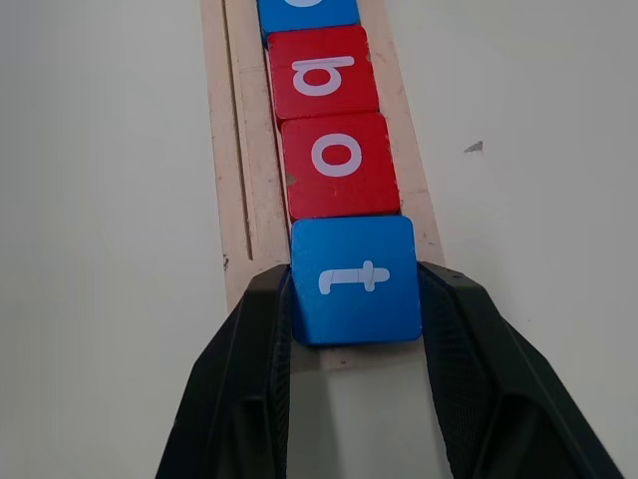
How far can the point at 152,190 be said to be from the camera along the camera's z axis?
11.5 centimetres

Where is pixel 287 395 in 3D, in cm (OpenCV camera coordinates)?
(-0.5, 3.1, 7.9)

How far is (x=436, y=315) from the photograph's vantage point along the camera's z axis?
8.1 cm

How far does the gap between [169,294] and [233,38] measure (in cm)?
8.0

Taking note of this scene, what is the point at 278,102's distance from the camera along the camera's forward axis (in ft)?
0.360

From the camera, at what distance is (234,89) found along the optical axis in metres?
0.117

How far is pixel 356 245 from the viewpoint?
0.322ft

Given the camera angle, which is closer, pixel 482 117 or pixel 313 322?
pixel 313 322

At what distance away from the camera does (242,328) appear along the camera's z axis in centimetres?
7.0

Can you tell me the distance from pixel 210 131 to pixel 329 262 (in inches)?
2.10

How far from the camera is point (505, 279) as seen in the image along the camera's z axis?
4.28 inches

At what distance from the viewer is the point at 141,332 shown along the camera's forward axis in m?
0.106

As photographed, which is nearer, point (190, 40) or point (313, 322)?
point (313, 322)

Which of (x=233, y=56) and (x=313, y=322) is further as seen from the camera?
(x=233, y=56)

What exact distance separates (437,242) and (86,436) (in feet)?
0.344

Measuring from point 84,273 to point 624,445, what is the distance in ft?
0.495

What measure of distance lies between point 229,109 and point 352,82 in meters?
0.036

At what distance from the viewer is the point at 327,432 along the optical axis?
99 millimetres

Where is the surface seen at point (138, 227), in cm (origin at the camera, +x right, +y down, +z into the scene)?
(-5.0, -0.3, 11.2)

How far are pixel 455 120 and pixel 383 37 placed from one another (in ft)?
0.112

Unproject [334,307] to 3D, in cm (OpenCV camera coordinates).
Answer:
(0.5, 1.6, 9.4)
